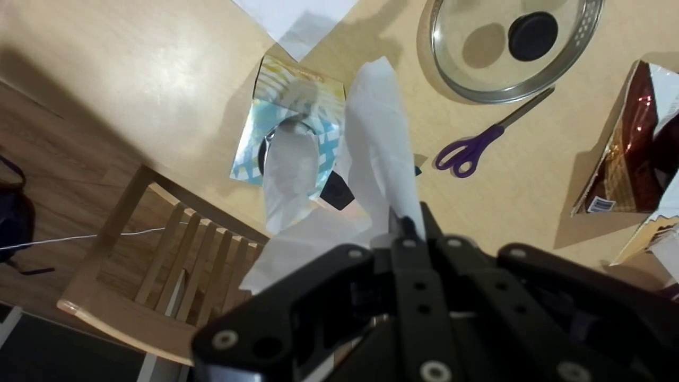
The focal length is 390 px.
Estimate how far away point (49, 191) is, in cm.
156.7
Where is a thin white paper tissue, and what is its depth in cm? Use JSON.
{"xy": [298, 22], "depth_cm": 48.3}
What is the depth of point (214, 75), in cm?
51.8
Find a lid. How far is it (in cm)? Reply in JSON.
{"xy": [481, 53], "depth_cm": 52.5}
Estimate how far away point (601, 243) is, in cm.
79.1
